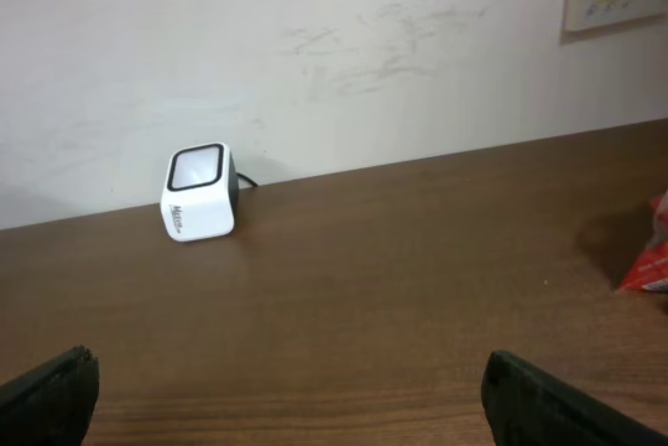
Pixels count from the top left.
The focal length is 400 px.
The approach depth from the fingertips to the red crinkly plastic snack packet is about 18.1 cm.
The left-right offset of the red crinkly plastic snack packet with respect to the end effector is 27.2 cm right.
